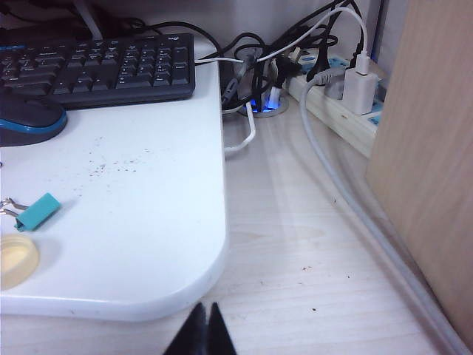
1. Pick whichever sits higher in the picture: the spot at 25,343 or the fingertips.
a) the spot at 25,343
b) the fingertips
b
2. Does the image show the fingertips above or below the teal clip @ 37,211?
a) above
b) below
b
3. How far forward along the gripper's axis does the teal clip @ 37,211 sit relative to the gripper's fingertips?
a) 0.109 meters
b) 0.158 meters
a
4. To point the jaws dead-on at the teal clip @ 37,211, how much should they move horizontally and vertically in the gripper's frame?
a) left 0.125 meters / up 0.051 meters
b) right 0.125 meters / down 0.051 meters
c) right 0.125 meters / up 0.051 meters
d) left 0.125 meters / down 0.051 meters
d
